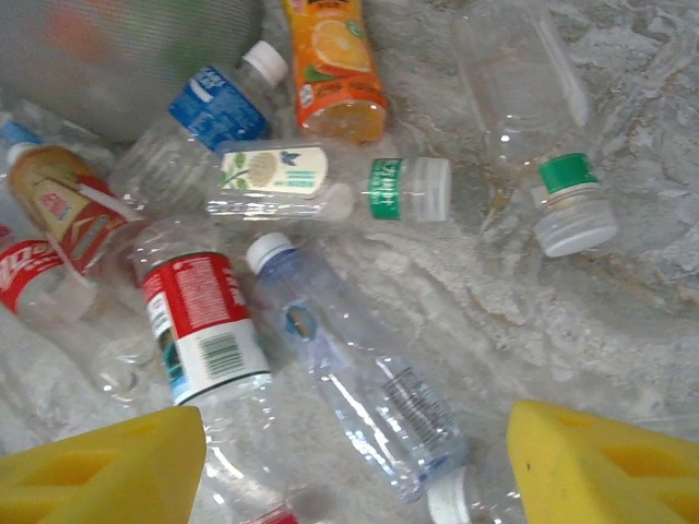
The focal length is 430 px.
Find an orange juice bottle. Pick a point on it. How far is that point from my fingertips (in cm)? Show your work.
Where the fingertips would meet: pixel (355, 423), depth ≈ 9.3 cm
Orange juice bottle: pixel (341, 103), depth ≈ 27.3 cm
Forward = object depth − fingertip depth = 27.3 − 9.3 = 18.0 cm
Right of the fingertips ≈ -0.7 cm
Down from the fingertips ≈ -13.8 cm
Distance = √(forward² + right² + down²) = √(18.0² + (-0.7)² + (-13.8)²) = 22.7 cm
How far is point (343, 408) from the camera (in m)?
0.244
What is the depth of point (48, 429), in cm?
35.6
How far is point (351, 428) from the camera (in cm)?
24.0
